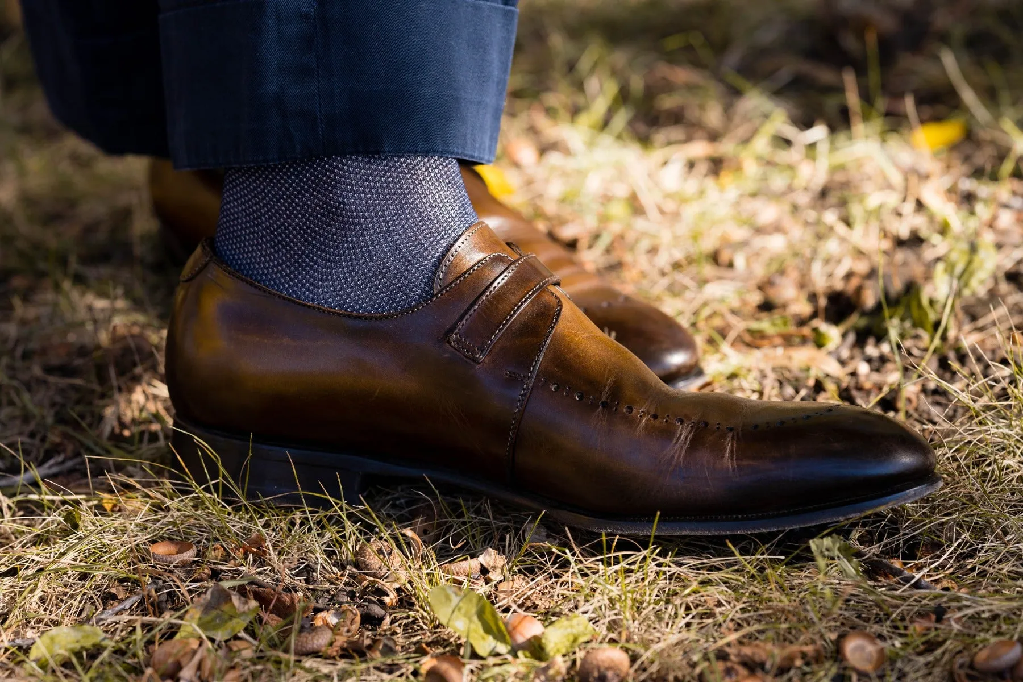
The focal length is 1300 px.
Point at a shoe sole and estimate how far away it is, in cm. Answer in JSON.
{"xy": [355, 475], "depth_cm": 51.3}
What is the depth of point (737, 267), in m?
0.683
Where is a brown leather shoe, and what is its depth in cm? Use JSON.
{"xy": [504, 407], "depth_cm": 48.2}
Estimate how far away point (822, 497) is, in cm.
45.5
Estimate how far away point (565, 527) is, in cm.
49.6
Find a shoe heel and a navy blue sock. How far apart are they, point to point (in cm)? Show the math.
Shoe heel: at (261, 469), depth ≈ 51.4 cm
Navy blue sock: at (345, 228), depth ≈ 50.0 cm
Gap in the image plane ≈ 10.0 cm
Depth gap = 51.4 - 50.0 = 1.4 cm
Total distance = √(gap in the image plane² + depth gap²) = √(10.0² + 1.4²) = 10.1 cm
